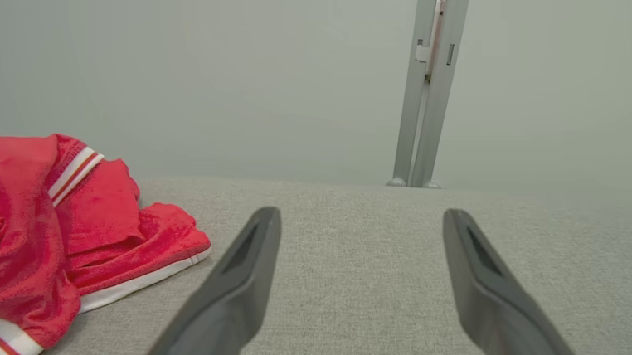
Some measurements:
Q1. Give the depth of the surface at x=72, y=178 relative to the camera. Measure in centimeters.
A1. Around 32.6 cm

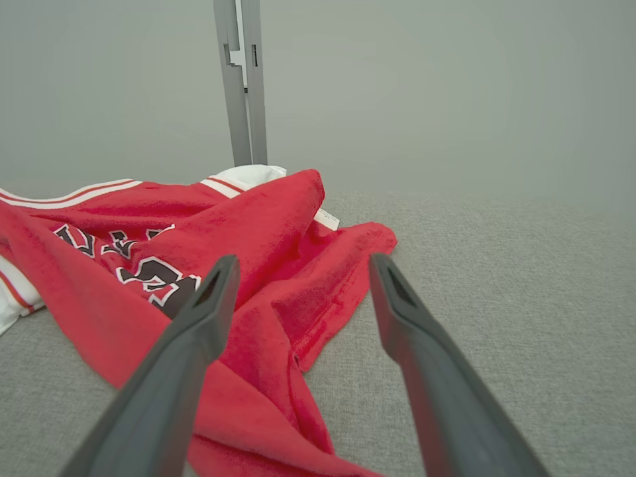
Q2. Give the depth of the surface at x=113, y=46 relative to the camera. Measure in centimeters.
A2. Around 58.3 cm

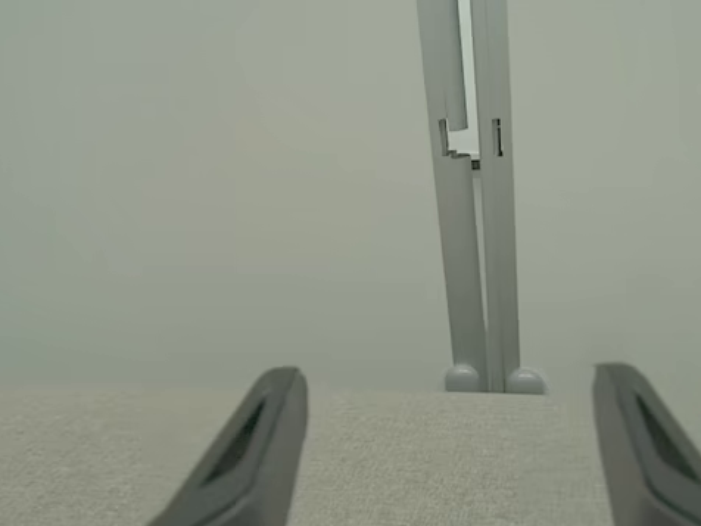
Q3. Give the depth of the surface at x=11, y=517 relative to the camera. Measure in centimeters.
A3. Around 39.5 cm

